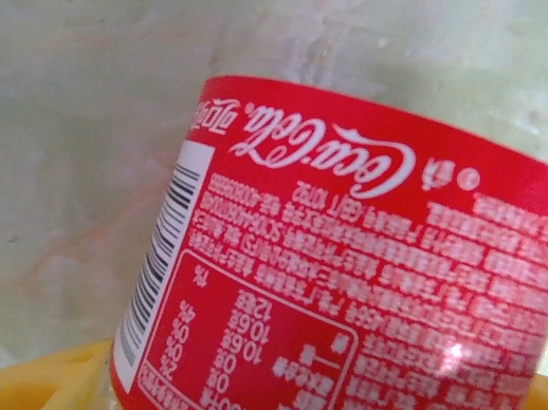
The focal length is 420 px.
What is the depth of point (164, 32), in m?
0.094
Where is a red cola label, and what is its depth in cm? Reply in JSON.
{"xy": [364, 301], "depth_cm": 5.5}
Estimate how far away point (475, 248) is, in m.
0.055
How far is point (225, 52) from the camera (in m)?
0.095
